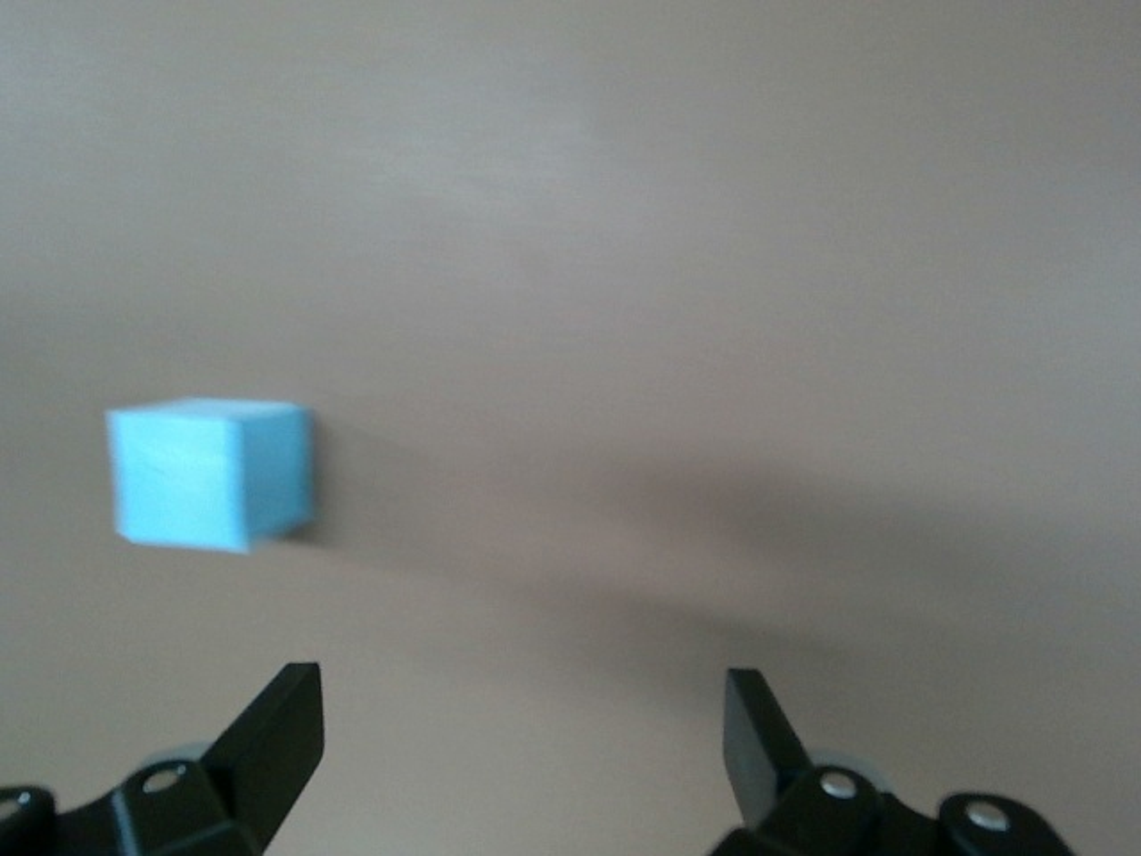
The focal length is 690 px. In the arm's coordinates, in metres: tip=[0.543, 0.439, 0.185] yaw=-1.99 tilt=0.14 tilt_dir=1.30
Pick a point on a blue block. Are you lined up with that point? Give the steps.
Blue block: at (211, 473)
Where the gripper would land: (601, 499)
Error right in the picture ≈ -0.174 m
Error up in the picture ≈ 0.021 m
Picture right, in the arm's axes = (cos(yaw), sin(yaw)) = (cos(-1.99), sin(-1.99)) = (-0.407, -0.913)
Picture up, in the arm's axes = (-sin(yaw), cos(yaw)) = (0.913, -0.407)
Move = error right × picture right + error up × picture up = -0.174 × (-0.407, -0.913) + 0.021 × (0.913, -0.407) = (0.090, 0.150) m
Target = tip + move = (0.543, 0.439) + (0.090, 0.150) = (0.633, 0.589) m
Distance to move = √(0.090² + 0.150²) = 0.175 m
Lined up (within 0.02 m)? 0.175 ≥ 0.02, so no
